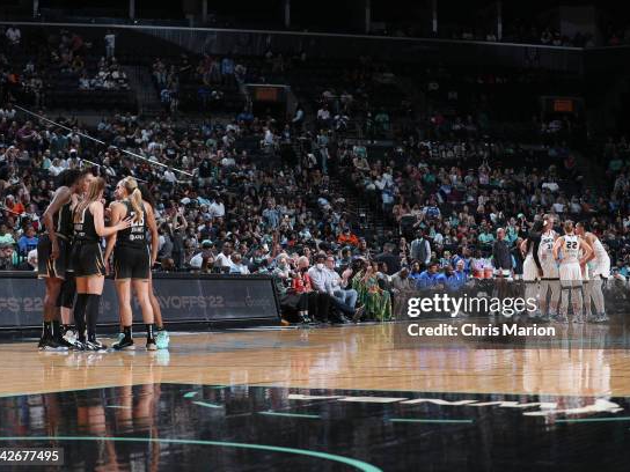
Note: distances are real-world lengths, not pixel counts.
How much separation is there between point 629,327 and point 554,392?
8.53m

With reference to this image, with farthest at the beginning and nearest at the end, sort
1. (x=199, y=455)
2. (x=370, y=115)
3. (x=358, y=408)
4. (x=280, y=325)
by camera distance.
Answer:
(x=370, y=115) > (x=280, y=325) > (x=358, y=408) > (x=199, y=455)

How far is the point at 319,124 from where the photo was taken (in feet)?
126

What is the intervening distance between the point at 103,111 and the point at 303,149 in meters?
6.29

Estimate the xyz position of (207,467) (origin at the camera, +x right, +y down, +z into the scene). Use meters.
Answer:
(-0.48, 1.03, 5.09)

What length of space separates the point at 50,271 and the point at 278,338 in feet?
14.3

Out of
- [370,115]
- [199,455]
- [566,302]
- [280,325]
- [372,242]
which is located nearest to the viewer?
[199,455]

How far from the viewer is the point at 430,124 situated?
134ft

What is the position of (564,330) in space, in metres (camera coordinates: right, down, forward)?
(3.50, 1.32, 16.02)

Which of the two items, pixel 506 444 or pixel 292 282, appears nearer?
pixel 506 444

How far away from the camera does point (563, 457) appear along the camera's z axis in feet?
17.4

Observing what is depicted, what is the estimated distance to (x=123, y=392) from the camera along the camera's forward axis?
8.31 m

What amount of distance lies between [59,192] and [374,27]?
1354 inches

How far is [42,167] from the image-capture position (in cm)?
2641

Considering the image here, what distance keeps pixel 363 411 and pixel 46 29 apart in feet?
116

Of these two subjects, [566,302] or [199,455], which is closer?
[199,455]

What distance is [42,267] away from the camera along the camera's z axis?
43.9 feet

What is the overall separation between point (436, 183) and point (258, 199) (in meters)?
8.13

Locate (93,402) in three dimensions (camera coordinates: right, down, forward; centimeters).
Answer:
(-149, 111, 770)

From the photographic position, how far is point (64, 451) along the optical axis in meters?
5.54

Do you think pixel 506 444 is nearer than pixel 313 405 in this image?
Yes

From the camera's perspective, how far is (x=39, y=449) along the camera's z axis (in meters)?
5.60

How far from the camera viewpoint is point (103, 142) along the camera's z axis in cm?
3006
